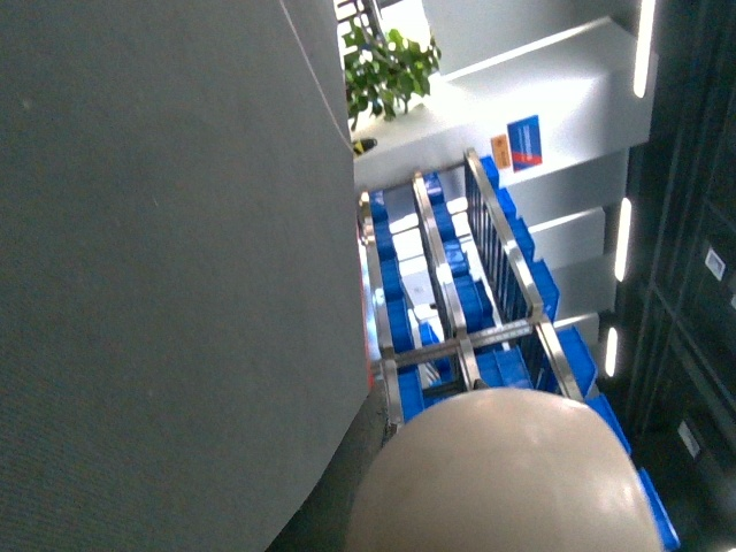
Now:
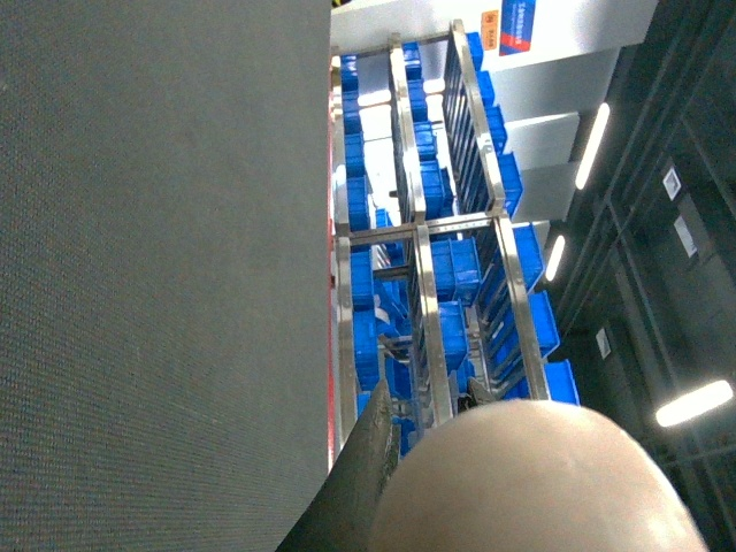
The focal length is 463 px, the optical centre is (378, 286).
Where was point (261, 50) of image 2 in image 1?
[299, 257]
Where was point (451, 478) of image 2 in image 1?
on the gripper
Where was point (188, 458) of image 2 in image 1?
out of view
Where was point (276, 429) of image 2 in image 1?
out of view
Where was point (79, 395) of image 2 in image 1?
out of view
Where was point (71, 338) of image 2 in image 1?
out of view
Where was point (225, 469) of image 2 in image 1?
out of view
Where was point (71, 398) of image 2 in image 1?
out of view
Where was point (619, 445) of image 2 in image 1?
on the gripper
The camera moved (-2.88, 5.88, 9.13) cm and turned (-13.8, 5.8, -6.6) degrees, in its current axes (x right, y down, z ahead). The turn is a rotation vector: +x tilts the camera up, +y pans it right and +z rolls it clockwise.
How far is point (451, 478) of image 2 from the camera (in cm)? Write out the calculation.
In image 1: it moves with the camera, so can't triangulate
Depth by eye ~ 7.8 cm
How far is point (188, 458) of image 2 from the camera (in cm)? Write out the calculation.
In image 1: out of view, so can't triangulate
Depth by eye ~ 27.4 cm
